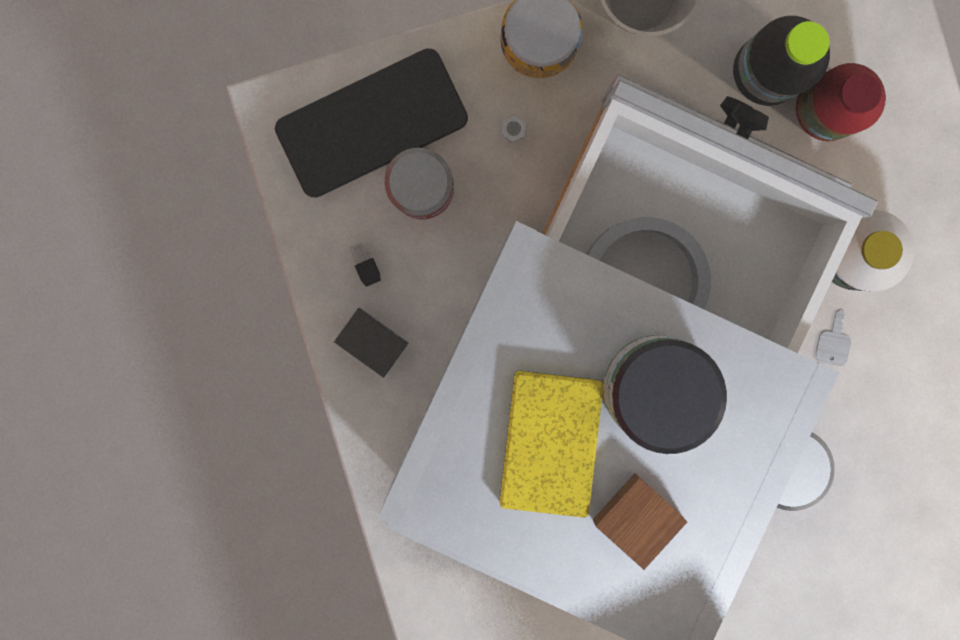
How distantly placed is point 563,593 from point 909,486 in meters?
0.455

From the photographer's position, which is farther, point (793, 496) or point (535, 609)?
point (535, 609)

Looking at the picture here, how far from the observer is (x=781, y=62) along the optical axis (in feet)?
5.625

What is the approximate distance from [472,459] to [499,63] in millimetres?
454

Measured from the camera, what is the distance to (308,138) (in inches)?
74.15

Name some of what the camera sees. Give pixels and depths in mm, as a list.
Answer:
- block (371, 342): 1862 mm
- nut (519, 122): 1881 mm

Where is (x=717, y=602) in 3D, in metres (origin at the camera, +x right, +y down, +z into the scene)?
(0.164, 0.195, 1.561)

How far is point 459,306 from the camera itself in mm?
1895

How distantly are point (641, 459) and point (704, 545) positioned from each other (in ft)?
0.242

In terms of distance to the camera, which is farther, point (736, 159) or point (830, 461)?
point (830, 461)

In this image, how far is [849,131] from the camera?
177.5 centimetres

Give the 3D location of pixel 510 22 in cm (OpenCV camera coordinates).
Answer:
(2.4, -23.6, 179.4)

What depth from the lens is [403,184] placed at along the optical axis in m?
1.759

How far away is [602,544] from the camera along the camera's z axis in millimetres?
1561

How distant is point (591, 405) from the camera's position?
1531 mm

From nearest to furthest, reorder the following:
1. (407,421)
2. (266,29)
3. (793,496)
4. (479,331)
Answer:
(479,331), (793,496), (407,421), (266,29)

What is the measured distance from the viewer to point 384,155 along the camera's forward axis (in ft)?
6.180

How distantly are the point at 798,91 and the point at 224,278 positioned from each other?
116.3 cm
